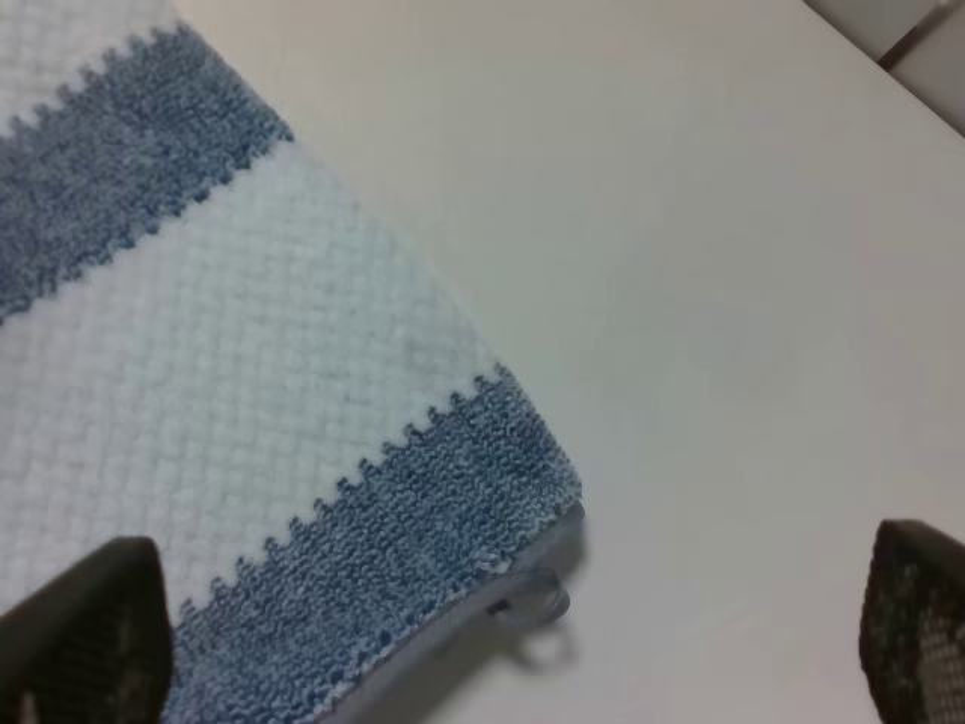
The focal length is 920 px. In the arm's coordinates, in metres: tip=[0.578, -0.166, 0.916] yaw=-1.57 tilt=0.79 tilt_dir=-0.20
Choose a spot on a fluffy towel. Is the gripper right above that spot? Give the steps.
Fluffy towel: at (243, 385)
Going straight down, the gripper lands at: (373, 660)
Gap right in the image ≈ -0.039 m
Gap up in the image ≈ 0.072 m
Image right, in the arm's axes = (cos(yaw), sin(yaw)) = (cos(-1.57), sin(-1.57)) = (0.001, -1.000)
Image up, in the arm's axes = (-sin(yaw), cos(yaw)) = (1.000, 0.001)
Move = gap right * image right + gap up * image up = -0.039 * (0.001, -1.000) + 0.072 * (1.000, 0.001) = (0.072, 0.039) m
Goal = tip + move = (0.578, -0.166) + (0.072, 0.039) = (0.650, -0.127) m
Length of the move = sqrt(0.072^2 + 0.039^2) = 0.082 m
Lined up (within 0.02 m)? 0.082 >= 0.02, so no
